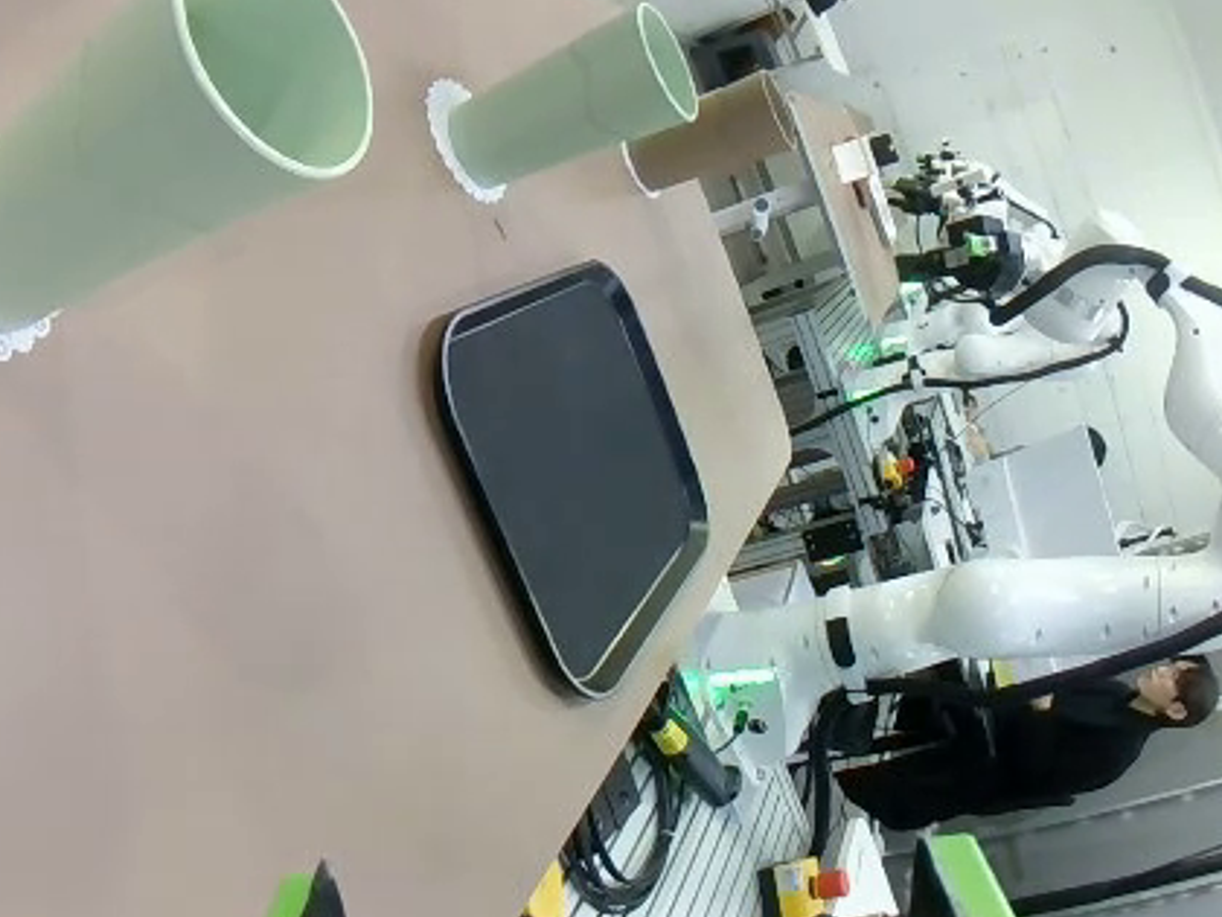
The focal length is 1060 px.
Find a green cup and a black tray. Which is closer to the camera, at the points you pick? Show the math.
Green cup: pixel (615, 85), depth ≈ 65.8 cm
Black tray: pixel (557, 411), depth ≈ 76.5 cm
Compare the depths: 65.8 < 76.5
Answer: green cup
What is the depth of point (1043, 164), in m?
4.489
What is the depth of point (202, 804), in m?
0.372
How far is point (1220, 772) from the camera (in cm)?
358.1
